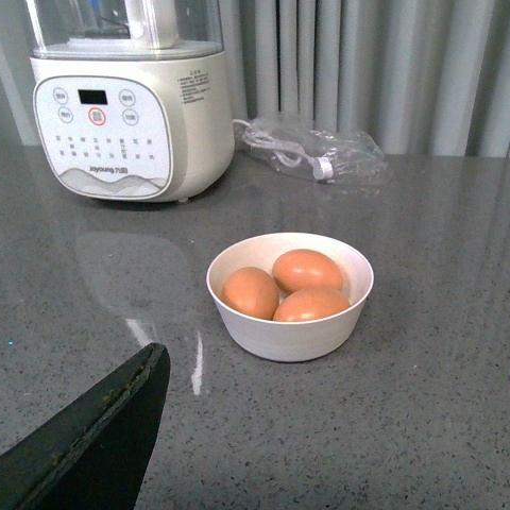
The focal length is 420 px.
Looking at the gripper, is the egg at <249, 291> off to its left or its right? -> Looks like left.
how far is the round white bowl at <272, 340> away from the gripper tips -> Something like 0.173 m.
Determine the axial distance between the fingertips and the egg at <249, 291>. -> 0.167 m more.
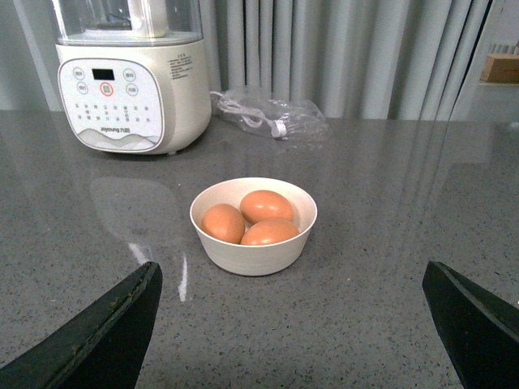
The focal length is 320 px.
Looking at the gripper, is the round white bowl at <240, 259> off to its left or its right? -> Looks like left.
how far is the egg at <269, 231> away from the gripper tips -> Something like 0.177 m.
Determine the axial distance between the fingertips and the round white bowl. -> 0.132 m more.
